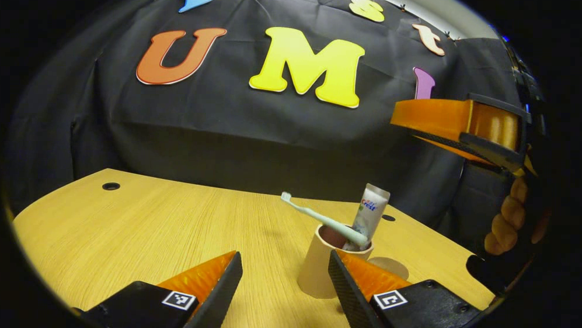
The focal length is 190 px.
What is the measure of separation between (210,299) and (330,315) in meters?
0.169

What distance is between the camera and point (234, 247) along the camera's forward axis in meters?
0.262

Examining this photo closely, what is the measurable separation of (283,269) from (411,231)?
449 millimetres

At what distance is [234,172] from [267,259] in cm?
34.2

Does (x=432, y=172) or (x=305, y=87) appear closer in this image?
(x=305, y=87)

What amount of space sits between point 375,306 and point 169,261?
24.7 centimetres

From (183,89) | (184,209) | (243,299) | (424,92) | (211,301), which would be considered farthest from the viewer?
(424,92)

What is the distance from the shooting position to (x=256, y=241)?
297 millimetres

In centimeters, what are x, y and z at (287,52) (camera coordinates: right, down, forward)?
(-0.9, -40.4, 49.6)

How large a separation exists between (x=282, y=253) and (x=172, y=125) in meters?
0.481

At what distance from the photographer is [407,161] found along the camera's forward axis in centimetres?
63.1

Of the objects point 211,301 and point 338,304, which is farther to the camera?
point 338,304

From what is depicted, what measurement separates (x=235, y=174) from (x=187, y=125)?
8.67 inches

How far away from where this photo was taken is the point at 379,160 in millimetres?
610

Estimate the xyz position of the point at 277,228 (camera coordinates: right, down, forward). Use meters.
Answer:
(-0.028, 0.151, 0.366)

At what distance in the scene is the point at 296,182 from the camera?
1.898ft

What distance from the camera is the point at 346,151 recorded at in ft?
1.881

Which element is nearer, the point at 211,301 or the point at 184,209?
the point at 211,301

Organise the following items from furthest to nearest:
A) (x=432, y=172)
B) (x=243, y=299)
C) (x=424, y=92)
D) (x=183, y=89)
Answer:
(x=432, y=172), (x=424, y=92), (x=183, y=89), (x=243, y=299)

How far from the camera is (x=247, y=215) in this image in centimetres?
39.4

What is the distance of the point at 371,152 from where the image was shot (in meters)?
0.590

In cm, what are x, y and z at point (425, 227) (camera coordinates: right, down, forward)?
(48.4, 24.4, 50.1)

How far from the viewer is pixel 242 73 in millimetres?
490
